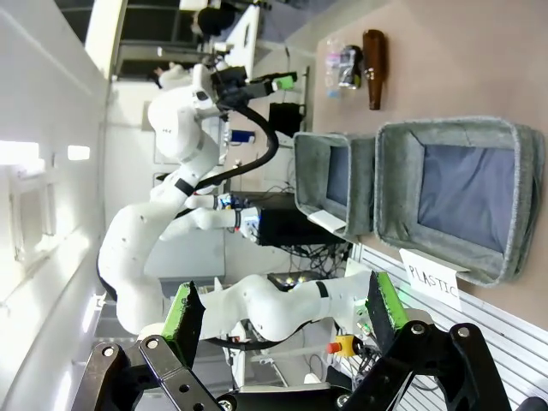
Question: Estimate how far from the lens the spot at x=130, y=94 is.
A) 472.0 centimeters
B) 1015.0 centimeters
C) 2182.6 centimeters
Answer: A

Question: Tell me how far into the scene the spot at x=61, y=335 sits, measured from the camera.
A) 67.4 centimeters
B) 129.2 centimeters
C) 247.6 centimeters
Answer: C

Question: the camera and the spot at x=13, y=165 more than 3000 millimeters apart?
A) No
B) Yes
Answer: A

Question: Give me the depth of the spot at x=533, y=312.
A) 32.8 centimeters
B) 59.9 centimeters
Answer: A

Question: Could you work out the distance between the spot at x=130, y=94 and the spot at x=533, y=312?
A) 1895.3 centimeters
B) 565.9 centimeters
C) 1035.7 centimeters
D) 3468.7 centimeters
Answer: B

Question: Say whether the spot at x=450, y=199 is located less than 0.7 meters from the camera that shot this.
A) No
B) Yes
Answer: B

